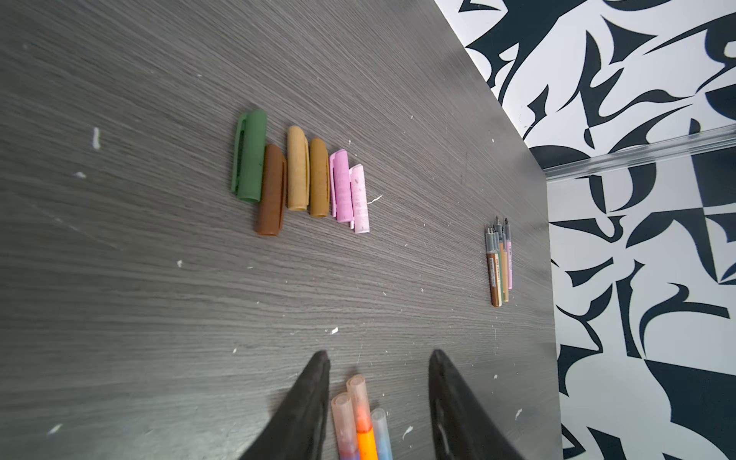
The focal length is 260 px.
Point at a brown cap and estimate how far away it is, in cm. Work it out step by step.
Location: (274, 161)
Edge pixels: (268, 235), (278, 147)
Span in the image = √((278 - 268)² + (235 - 147)²) = 89 px
Actual span ≈ 5.8 cm
Distance from the camera = focal length × actual span / span in the image = 260 × 5.8 / 89 = 16.9 cm
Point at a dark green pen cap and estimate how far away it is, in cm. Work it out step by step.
Location: (251, 123)
Edge pixels: (245, 201), (252, 110)
Span in the image = √((252 - 245)² + (201 - 110)²) = 91 px
Actual span ≈ 5.8 cm
Distance from the camera = focal length × actual span / span in the image = 260 × 5.8 / 91 = 16.6 cm
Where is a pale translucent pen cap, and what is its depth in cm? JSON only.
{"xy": [379, 414], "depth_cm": 22.5}
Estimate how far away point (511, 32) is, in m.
0.463
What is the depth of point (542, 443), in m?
0.506
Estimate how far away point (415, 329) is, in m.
0.278
